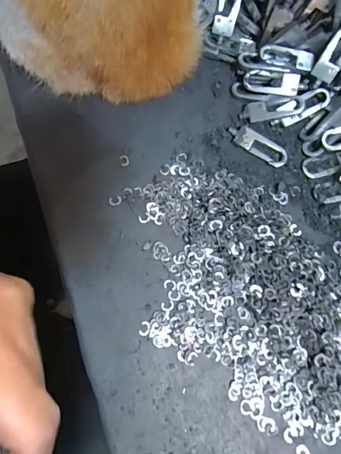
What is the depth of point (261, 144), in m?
0.244
